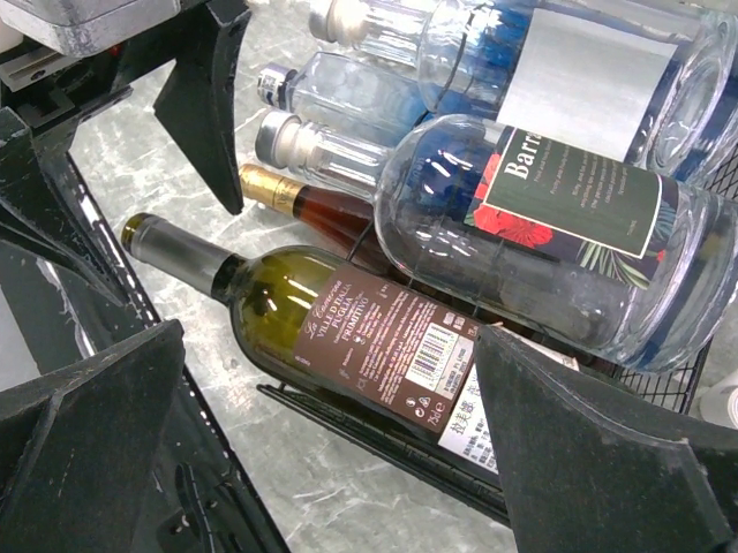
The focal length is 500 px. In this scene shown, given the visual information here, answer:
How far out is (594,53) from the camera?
0.30 metres

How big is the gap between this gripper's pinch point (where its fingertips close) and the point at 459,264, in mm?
114

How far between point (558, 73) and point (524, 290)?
6.15 inches

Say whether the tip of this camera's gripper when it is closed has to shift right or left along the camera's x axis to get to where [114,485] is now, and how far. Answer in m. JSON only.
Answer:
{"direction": "left", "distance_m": 0.042}

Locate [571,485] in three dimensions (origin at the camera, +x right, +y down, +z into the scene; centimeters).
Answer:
(3.5, 3.6, 8.7)

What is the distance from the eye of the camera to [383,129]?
0.37m

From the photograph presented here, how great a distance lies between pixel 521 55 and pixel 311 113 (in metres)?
0.16

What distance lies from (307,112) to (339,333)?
219mm

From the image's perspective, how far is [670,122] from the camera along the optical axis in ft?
0.87

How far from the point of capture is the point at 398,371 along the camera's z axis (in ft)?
0.75

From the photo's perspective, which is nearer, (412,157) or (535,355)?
(535,355)

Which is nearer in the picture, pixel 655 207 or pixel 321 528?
pixel 655 207

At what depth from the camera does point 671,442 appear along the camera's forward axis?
64mm

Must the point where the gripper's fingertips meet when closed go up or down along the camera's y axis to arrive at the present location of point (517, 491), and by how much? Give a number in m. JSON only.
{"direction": "down", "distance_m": 0.030}

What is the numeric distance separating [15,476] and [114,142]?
19.67 inches

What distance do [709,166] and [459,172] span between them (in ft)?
0.40

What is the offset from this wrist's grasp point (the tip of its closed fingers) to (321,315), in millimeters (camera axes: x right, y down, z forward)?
(-10, 0, 89)

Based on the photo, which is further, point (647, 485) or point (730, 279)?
point (730, 279)

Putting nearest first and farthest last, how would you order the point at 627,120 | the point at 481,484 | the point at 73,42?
the point at 73,42, the point at 481,484, the point at 627,120

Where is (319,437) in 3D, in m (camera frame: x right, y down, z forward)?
(-0.040, 0.129, 0.402)

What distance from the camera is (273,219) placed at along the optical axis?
0.45 m

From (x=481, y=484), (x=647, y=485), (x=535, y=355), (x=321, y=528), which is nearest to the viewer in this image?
(x=647, y=485)

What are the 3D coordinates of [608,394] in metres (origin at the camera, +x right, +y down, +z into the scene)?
(0.044, 0.022, 0.093)

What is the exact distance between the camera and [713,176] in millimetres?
257

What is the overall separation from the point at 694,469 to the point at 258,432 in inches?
15.28

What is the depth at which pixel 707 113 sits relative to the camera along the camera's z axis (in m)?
0.24

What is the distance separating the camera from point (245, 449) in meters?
0.41
